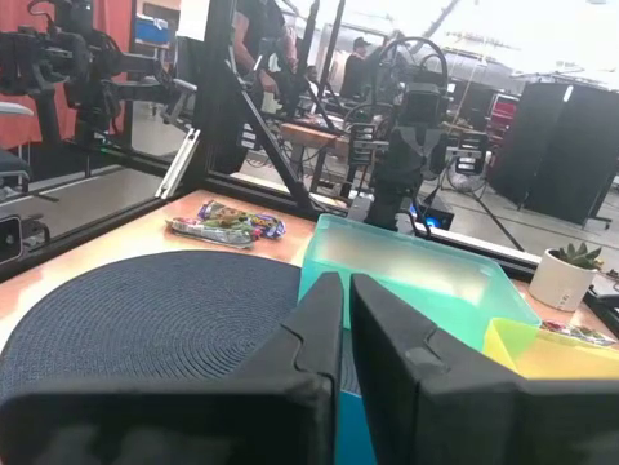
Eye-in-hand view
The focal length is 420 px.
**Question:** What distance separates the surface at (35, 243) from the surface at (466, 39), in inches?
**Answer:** 205.3 in.

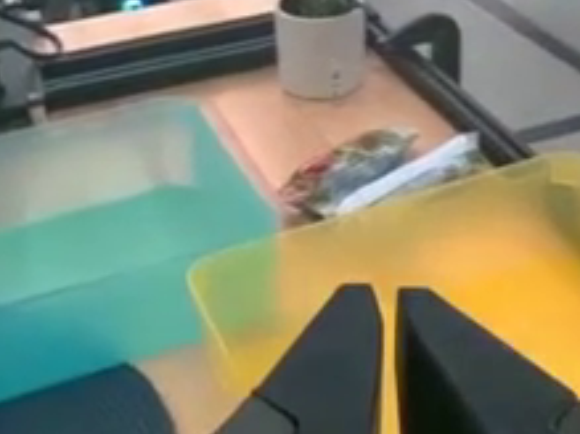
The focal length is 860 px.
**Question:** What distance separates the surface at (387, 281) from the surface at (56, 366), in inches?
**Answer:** 7.8 in.

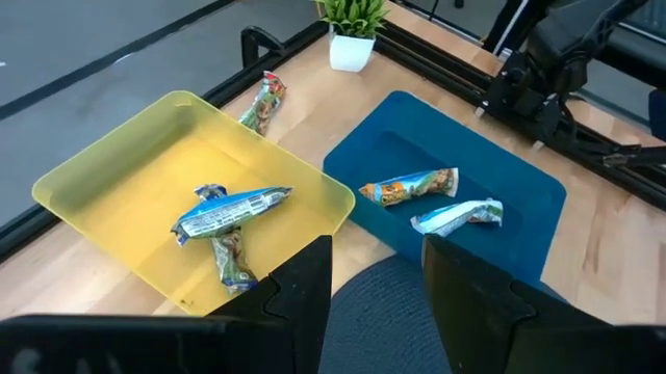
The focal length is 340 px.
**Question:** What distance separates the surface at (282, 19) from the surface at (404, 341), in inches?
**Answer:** 87.9 in.

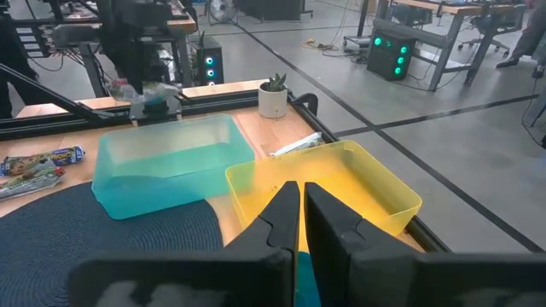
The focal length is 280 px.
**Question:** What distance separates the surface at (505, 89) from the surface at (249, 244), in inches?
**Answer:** 169.0 in.

